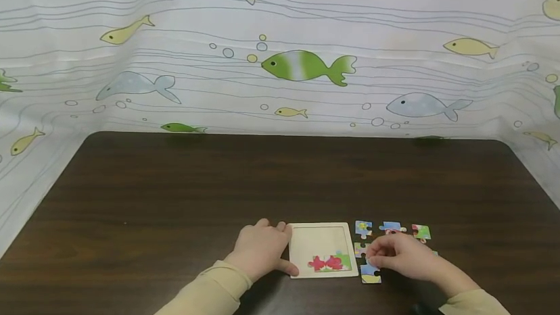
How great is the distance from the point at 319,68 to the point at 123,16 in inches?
13.15

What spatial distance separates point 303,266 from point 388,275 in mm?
139

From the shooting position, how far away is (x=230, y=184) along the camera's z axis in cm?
62.4

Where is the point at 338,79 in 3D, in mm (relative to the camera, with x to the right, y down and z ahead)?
(113, -168, 603)

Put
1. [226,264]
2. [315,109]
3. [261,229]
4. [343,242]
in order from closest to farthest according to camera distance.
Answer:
[226,264] < [261,229] < [343,242] < [315,109]

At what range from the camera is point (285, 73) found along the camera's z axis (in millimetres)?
594

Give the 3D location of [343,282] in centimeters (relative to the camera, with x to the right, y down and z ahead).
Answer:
(10.1, 22.0, 49.2)

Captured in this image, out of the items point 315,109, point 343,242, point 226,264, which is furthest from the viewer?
point 315,109

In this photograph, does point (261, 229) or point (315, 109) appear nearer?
point (261, 229)

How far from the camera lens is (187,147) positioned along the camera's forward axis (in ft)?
2.398

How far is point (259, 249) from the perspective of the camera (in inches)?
17.14

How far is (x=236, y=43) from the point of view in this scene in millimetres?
552

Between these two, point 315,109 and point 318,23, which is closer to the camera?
point 318,23

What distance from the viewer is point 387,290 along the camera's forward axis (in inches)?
18.67

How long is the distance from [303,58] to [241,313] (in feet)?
1.573

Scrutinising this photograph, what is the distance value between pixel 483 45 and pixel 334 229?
17.48 inches

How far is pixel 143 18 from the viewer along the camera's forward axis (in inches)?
20.25

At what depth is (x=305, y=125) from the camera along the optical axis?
0.711 meters

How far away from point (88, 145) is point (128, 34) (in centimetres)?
33.5

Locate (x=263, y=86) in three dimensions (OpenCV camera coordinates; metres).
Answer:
(-0.032, -0.156, 0.621)

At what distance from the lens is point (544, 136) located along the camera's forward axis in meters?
0.650

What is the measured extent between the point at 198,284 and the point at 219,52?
420mm

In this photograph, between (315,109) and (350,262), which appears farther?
(315,109)
